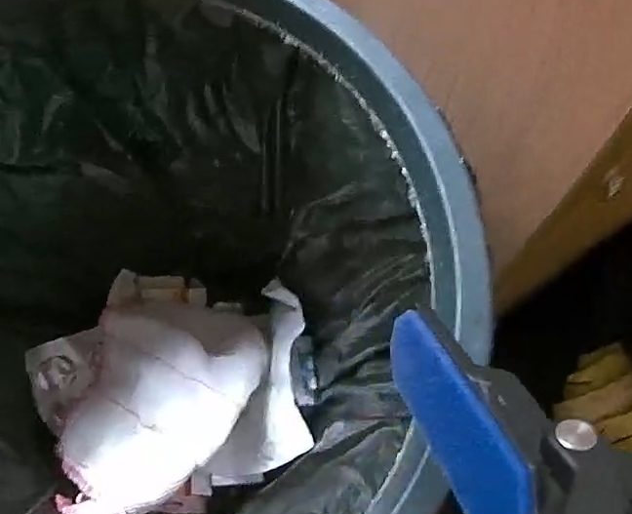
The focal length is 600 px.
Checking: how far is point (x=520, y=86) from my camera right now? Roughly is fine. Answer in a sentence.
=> Point (x=520, y=86) appears at a camera distance of 19 cm.
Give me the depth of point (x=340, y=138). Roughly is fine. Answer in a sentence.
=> Point (x=340, y=138) appears at a camera distance of 22 cm.
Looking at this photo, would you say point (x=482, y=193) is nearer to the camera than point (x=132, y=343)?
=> Yes.
